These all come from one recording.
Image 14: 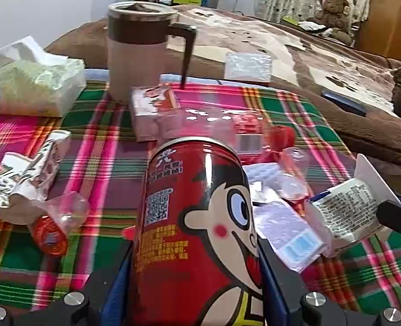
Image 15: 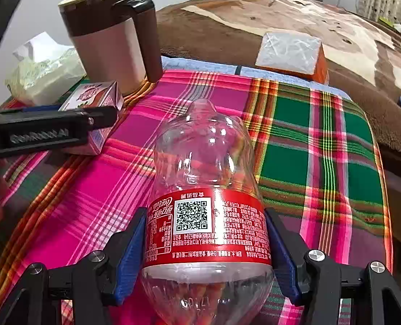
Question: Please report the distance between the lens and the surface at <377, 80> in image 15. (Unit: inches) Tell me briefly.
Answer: Roughly 15.4 inches from the viewpoint.

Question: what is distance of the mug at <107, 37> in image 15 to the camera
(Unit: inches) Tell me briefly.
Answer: 7.3 inches or so.

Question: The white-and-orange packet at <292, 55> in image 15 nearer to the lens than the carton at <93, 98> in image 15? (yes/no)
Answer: no

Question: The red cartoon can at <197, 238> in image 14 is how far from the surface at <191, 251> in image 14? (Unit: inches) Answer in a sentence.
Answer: My estimate is 0.2 inches.

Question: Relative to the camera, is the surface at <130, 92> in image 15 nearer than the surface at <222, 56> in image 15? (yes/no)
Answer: yes

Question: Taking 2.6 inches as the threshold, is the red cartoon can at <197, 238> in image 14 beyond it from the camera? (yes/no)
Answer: yes

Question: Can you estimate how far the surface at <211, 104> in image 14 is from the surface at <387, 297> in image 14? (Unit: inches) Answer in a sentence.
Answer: My estimate is 13.0 inches.

